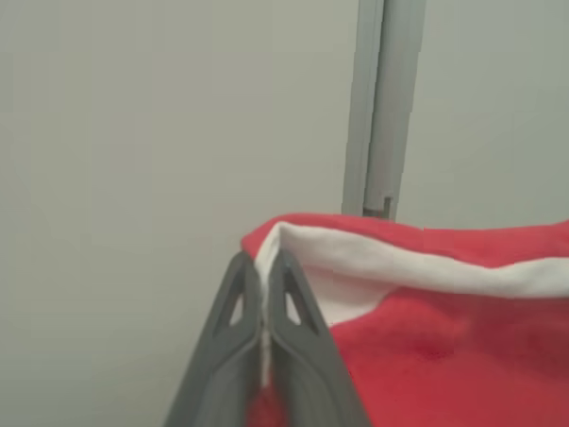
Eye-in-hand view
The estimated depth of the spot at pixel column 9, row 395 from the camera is 41 centimeters.
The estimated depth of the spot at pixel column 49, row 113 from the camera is 36 centimeters.
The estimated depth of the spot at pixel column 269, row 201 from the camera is 47 centimeters.
